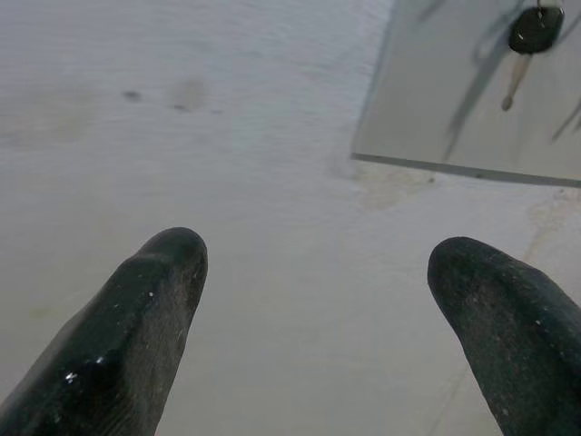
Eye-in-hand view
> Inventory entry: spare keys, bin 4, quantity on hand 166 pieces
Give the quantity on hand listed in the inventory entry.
166 pieces
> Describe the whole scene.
Two dark, speckled gripper fingers reach in from the bottom corners in front of a pale, stained surface. At the top right, a key with a black head hangs in front of a flat light grey panel, with shadows falling on the panel.
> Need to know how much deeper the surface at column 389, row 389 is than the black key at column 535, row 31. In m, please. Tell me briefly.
The surface at column 389, row 389 sits 0.239 m further back.
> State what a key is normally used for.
A key is normally used to open or close a lock.
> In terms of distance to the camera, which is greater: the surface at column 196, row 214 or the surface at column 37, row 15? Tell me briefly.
The surface at column 196, row 214 is the farther one.
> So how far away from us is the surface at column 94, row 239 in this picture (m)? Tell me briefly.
Roughly 0.331 m from the viewpoint.
